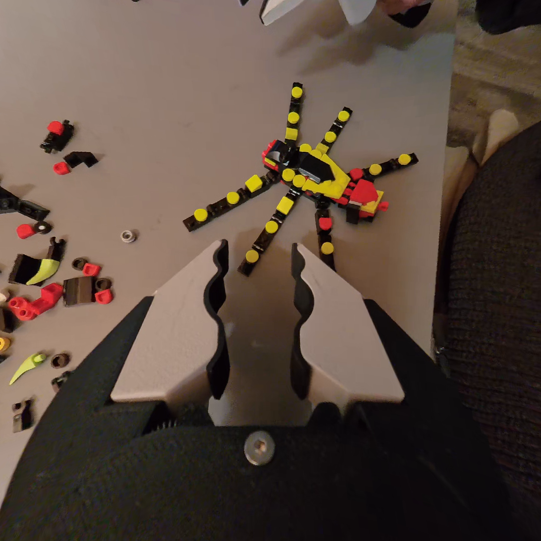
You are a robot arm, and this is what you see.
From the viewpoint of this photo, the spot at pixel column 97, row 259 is 0.157 meters away.
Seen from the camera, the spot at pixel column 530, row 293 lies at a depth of 0.150 meters.
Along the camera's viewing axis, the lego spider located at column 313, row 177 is 0.167 meters out.
